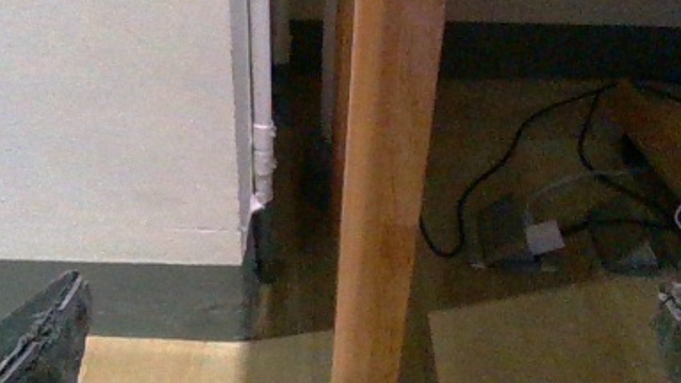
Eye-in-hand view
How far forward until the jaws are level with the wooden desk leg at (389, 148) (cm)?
21.8 centimeters
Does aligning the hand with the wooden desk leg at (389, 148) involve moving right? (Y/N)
Y
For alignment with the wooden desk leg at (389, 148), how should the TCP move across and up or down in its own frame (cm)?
right 3.0 centimeters and down 9.7 centimeters
